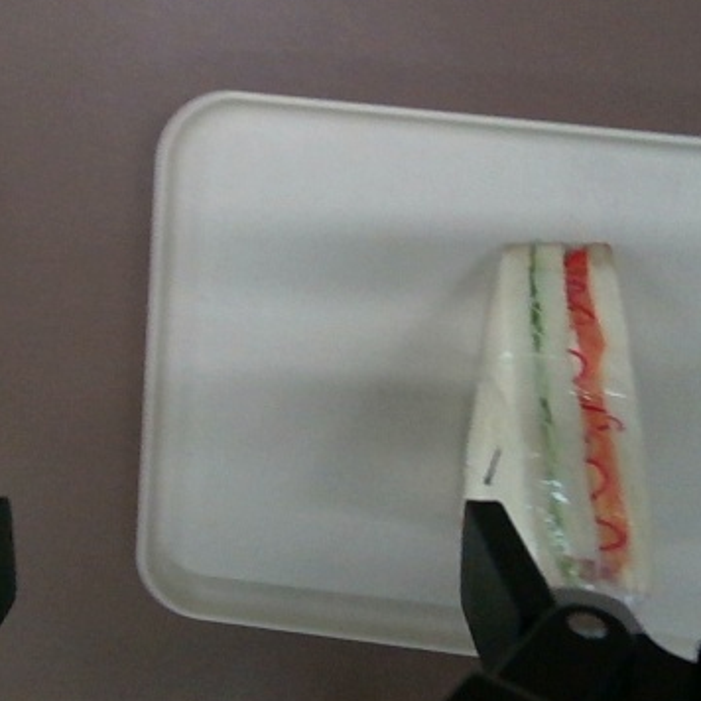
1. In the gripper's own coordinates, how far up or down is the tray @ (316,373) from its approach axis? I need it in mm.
33mm down
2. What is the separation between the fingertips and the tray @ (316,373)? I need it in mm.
203mm
